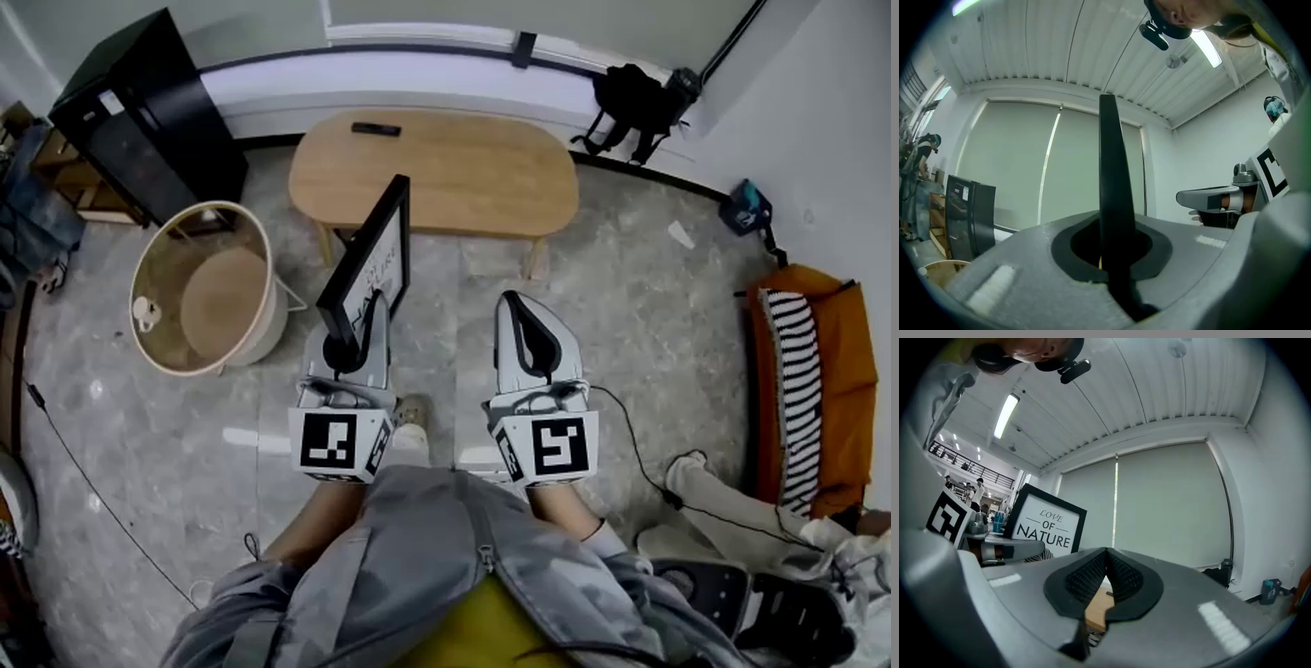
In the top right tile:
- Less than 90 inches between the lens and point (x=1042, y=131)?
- Yep.
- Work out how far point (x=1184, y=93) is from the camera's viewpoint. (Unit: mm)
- 1353 millimeters.
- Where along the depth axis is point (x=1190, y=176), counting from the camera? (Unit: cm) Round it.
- 175 centimeters.
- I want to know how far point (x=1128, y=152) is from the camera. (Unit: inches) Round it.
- 71 inches.
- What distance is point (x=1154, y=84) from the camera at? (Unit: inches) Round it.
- 53 inches.
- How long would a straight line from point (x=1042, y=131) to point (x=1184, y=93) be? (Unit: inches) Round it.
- 105 inches.
